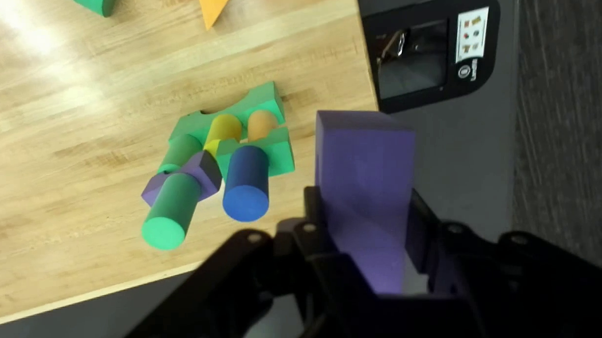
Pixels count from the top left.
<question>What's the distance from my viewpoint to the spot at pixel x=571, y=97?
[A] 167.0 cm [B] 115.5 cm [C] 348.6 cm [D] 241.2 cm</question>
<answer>[A] 167.0 cm</answer>
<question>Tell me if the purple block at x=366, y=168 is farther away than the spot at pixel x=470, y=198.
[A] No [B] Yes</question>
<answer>[A] No</answer>
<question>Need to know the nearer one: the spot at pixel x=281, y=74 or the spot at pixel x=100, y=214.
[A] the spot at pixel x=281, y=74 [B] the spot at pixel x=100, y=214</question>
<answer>[A] the spot at pixel x=281, y=74</answer>
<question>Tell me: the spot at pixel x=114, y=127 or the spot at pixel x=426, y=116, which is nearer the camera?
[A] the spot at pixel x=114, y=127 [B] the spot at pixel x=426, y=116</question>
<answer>[A] the spot at pixel x=114, y=127</answer>
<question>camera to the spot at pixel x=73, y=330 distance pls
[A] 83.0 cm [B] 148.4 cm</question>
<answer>[B] 148.4 cm</answer>
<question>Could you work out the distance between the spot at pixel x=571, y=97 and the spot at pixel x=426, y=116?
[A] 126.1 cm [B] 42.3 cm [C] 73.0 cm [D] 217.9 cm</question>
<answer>[C] 73.0 cm</answer>
